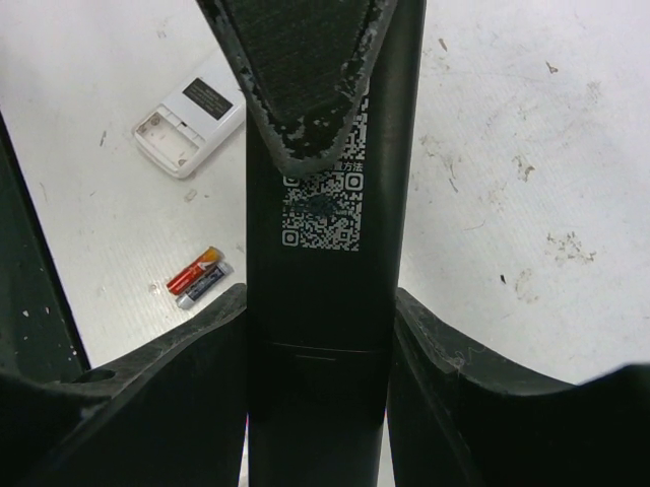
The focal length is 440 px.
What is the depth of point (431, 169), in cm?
34.1
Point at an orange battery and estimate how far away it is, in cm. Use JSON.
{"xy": [204, 263], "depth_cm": 31.0}
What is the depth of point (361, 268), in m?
0.107
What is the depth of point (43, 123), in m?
0.341
